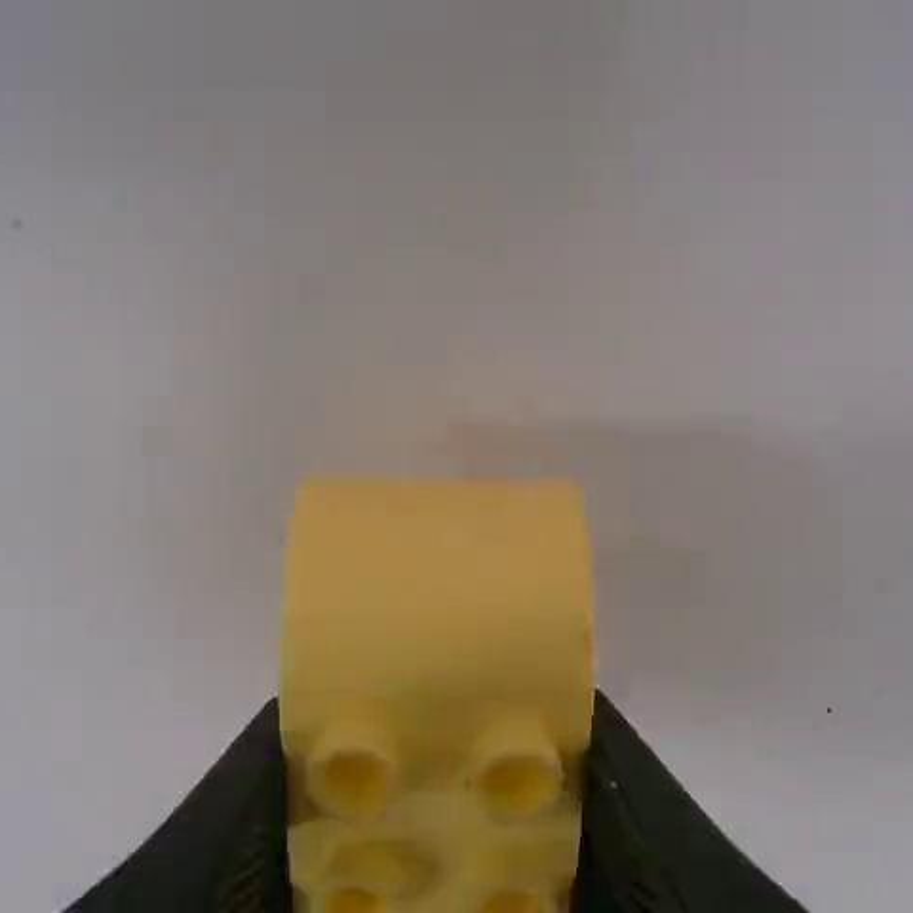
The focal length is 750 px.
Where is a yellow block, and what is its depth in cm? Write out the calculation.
Pixel: (440, 638)
Edges: (280, 696), (592, 696)
Size in the image = 592 - 280 = 312 px
Physical size: about 3.1 cm
Distance = focal length * physical size / size in the image = 750 * 3.1 / 312 = 7.5 cm
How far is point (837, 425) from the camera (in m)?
0.103
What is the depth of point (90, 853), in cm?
14.4
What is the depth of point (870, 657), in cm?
12.2
